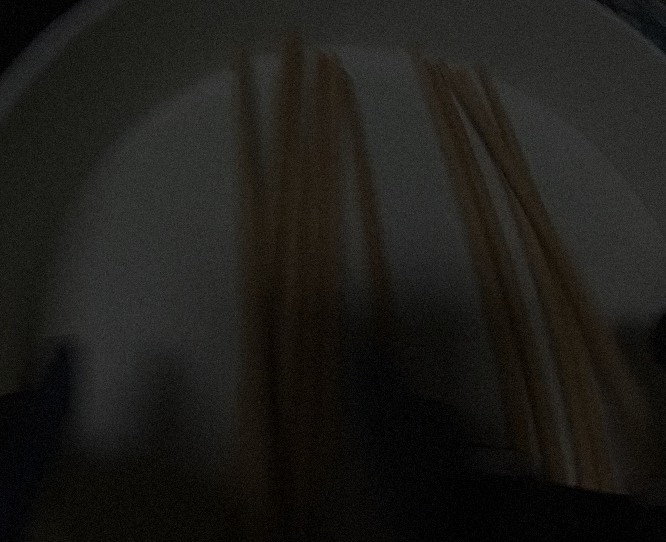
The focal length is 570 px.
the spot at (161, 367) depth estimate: 7 inches
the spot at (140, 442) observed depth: 6 inches
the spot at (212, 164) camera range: 8 inches
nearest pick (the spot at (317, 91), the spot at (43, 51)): the spot at (43, 51)
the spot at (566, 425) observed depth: 7 inches
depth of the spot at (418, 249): 8 inches
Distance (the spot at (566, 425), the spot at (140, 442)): 6 inches
